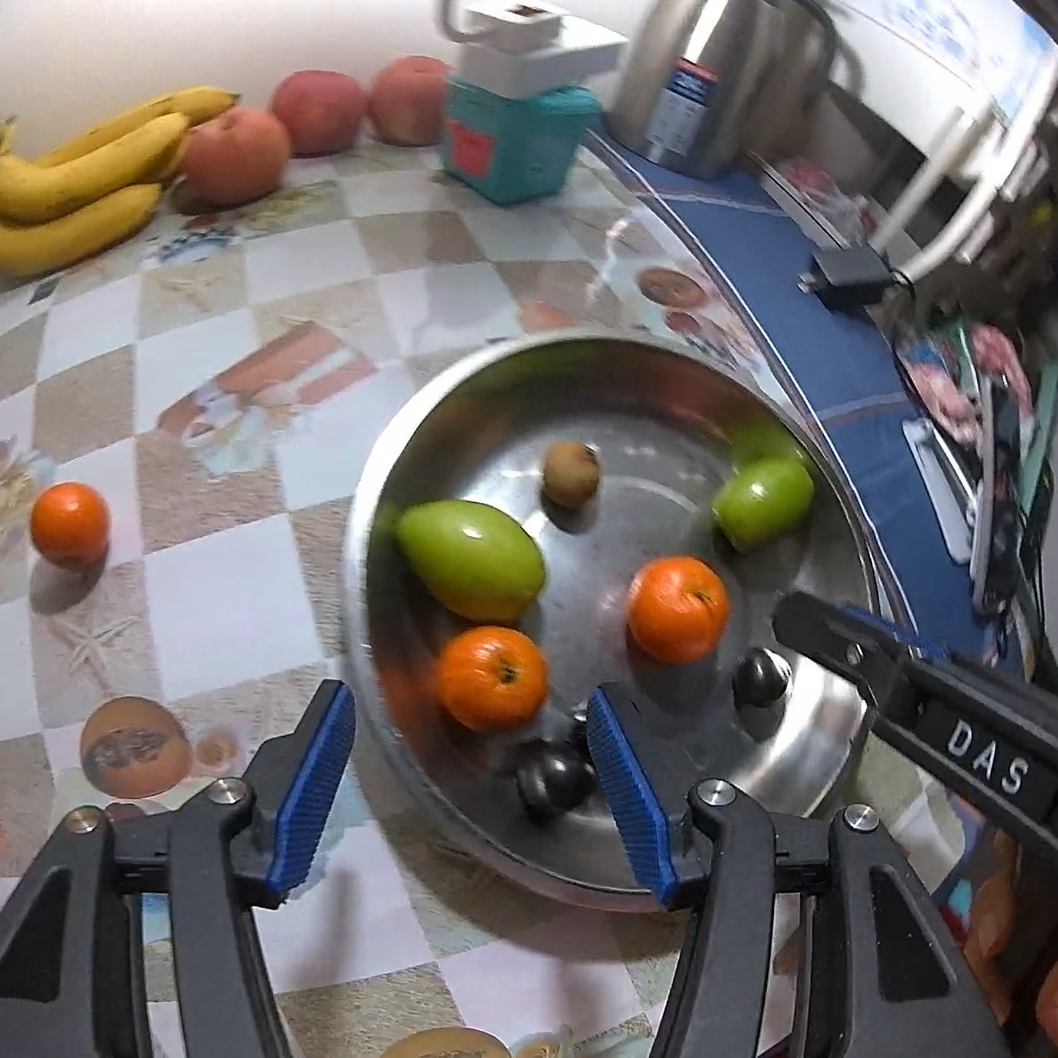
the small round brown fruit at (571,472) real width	0.023 meters
